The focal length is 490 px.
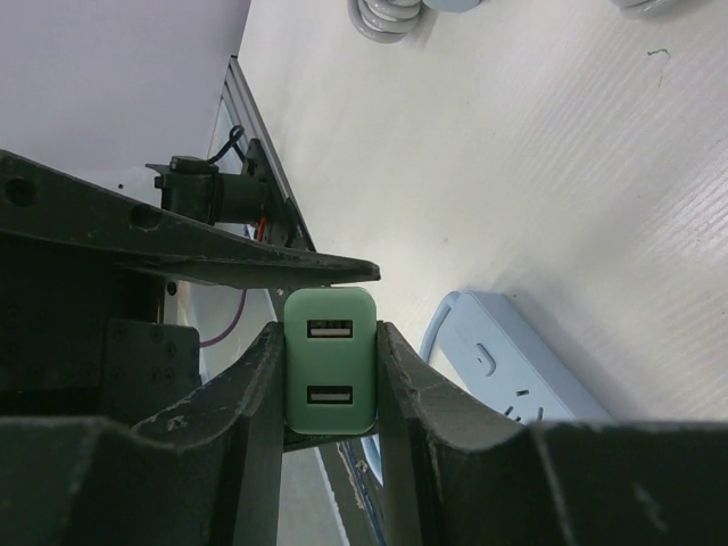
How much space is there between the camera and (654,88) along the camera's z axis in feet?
0.74

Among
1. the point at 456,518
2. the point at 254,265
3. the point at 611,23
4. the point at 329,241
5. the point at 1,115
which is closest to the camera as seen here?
the point at 456,518

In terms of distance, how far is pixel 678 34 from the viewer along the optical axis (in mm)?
218

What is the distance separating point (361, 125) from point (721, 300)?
0.31 metres

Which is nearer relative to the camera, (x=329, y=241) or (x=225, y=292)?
(x=329, y=241)

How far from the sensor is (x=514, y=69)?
29.4 cm

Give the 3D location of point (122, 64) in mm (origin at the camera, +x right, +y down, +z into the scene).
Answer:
(-378, -326, 743)

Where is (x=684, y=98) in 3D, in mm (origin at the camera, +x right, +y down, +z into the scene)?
(136, -74, 216)

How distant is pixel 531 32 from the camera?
282mm

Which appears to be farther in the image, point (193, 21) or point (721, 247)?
point (193, 21)

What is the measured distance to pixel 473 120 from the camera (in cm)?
32.1

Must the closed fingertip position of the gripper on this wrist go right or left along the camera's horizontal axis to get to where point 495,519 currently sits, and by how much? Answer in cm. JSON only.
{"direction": "right", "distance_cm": 2.2}

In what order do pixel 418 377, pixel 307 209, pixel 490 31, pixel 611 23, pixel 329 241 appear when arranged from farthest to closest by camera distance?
pixel 307 209, pixel 329 241, pixel 490 31, pixel 611 23, pixel 418 377

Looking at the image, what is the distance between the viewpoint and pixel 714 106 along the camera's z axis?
0.676ft

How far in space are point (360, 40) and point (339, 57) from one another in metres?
0.04

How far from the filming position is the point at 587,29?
25.4cm

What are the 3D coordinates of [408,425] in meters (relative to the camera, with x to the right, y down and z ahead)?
(0.007, 0.023, 0.074)

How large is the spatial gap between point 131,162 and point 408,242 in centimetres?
69.2

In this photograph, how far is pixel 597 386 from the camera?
24.8cm

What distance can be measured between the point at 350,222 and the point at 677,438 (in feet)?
1.40

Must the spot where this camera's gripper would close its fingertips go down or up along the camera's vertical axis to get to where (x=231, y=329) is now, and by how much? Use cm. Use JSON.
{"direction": "down", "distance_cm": 7.1}

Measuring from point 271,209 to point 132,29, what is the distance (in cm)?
38.4

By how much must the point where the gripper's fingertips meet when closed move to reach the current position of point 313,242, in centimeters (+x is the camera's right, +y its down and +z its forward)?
(-4.6, -5.0, 38.4)

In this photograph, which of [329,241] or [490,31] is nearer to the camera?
[490,31]

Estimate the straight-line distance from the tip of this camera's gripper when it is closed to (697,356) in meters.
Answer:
0.16

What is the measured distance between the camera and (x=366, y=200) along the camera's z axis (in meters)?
0.43

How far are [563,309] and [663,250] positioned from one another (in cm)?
5.8
